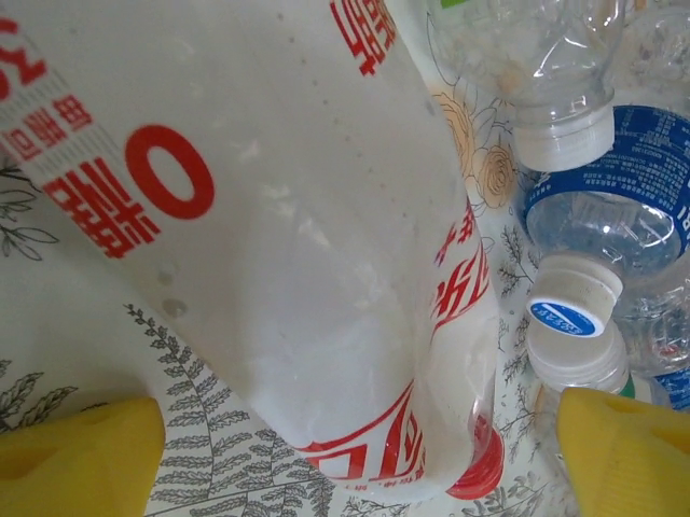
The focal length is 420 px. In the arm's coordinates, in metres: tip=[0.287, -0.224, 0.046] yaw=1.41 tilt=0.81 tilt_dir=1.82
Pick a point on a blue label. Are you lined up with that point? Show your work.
Blue label: pixel (556, 317)
Where the gripper would land, going straight down: (356, 412)
Offset right in the image ≈ 0.111 m
Offset up in the image ≈ -0.002 m
Image right, in the arm's axes = (cos(yaw), sin(yaw)) = (cos(1.41), sin(1.41)) = (0.160, 0.987)
Image up, in the arm's axes = (-sin(yaw), cos(yaw)) = (-0.987, 0.160)
Move = offset right × image right + offset up × image up = 0.111 × (0.160, 0.987) + (-0.002) × (-0.987, 0.160) = (0.020, 0.109) m
New position = tip + move = (0.287, -0.224) + (0.020, 0.109) = (0.307, -0.115) m
Distance to move = √(0.020² + 0.109²) = 0.111 m
Lined up (within 0.02 m)? 0.111 ≥ 0.02, so no
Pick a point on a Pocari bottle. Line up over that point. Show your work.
Pocari bottle: pixel (607, 221)
Where the gripper would land, going straight down: (356, 412)
Offset right in the image ≈ 0.122 m
Offset up in the image ≈ 0.036 m
Image right, in the arm's axes = (cos(yaw), sin(yaw)) = (cos(1.41), sin(1.41)) = (0.160, 0.987)
Image up, in the arm's axes = (-sin(yaw), cos(yaw)) = (-0.987, 0.160)
Move = offset right × image right + offset up × image up = 0.122 × (0.160, 0.987) + 0.036 × (-0.987, 0.160) = (-0.016, 0.126) m
New position = tip + move = (0.287, -0.224) + (-0.016, 0.126) = (0.271, -0.098) m
Distance to move = √((-0.016)² + 0.126²) = 0.127 m
Lined up before moving (within 0.02 m)? 0.127 ≥ 0.02, so no
